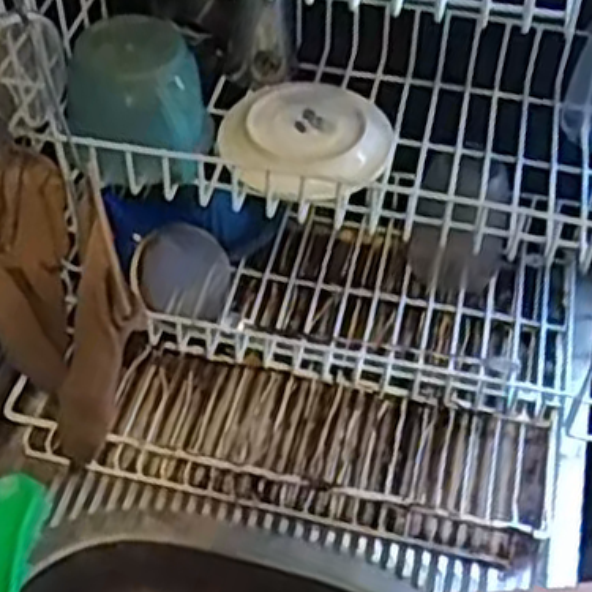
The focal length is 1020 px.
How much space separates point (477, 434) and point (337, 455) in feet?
0.39

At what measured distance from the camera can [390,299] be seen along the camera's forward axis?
3.038ft

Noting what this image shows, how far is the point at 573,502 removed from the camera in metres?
0.84

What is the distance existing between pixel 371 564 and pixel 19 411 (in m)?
0.32

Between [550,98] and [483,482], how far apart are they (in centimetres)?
31.9

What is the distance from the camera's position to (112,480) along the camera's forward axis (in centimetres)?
84.2

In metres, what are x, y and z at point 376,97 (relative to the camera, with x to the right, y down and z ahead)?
(0.069, -0.171, 0.865)

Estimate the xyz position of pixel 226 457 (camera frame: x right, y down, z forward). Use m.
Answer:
(-0.057, 0.131, 0.848)

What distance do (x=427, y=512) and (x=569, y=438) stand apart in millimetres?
143

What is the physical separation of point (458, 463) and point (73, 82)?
0.44 metres

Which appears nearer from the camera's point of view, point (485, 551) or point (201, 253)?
point (485, 551)

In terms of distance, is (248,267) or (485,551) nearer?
(485,551)

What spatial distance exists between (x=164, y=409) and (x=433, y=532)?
0.24m

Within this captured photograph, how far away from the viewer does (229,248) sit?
3.045 feet

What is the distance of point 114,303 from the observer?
720 mm

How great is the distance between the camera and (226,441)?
85.7 centimetres

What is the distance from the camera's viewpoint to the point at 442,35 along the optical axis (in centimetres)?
78.0

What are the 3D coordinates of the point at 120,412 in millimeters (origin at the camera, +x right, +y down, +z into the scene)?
(-150, 99, 879)

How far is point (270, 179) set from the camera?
705mm

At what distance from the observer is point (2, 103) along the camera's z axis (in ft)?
2.24
